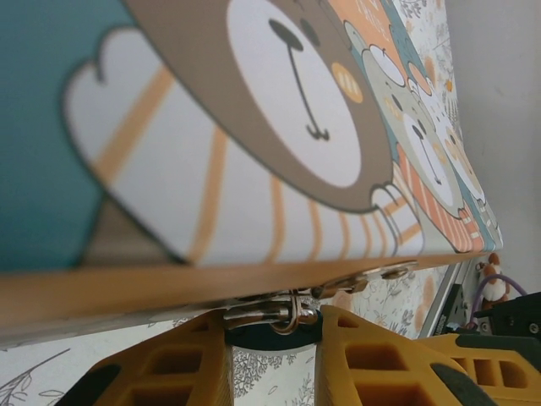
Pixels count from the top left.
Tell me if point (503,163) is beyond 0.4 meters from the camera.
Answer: Yes.
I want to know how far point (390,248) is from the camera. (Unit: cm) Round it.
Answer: 7 centimeters.
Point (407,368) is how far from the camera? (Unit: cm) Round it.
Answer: 6 centimeters.
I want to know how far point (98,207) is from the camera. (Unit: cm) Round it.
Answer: 3 centimeters.
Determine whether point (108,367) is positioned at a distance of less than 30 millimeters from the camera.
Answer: No.
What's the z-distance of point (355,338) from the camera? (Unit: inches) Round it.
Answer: 3 inches.
